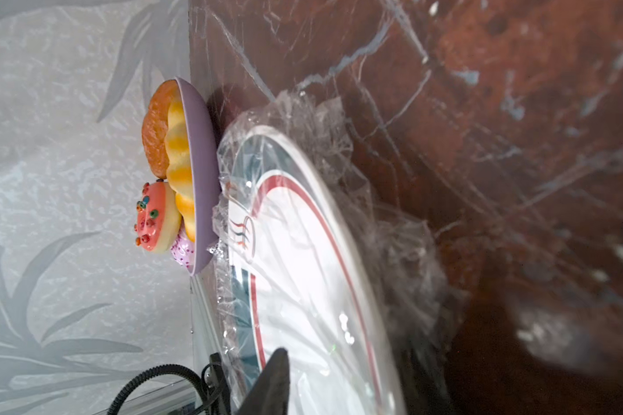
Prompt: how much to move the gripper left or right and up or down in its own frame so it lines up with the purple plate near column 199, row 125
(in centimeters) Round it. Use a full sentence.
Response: To line the gripper up with the purple plate near column 199, row 125 in its own frame, it should move 13 cm left and 2 cm up.

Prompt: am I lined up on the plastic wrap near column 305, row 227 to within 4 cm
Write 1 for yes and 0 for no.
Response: 1

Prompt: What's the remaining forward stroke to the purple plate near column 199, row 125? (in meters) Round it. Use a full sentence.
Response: Only counting the approach direction, the purple plate near column 199, row 125 is forward of the fingertip plane by 0.19 m.

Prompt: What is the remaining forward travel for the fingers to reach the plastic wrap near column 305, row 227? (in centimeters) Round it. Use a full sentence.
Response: The fingertips would come level with the plastic wrap near column 305, row 227 after a forward move of 4 cm.

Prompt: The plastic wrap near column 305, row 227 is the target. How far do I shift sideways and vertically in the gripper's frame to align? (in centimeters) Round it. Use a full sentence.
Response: The alignment correction needed for the plastic wrap near column 305, row 227 in the gripper's frame is 2 cm left and 2 cm up.

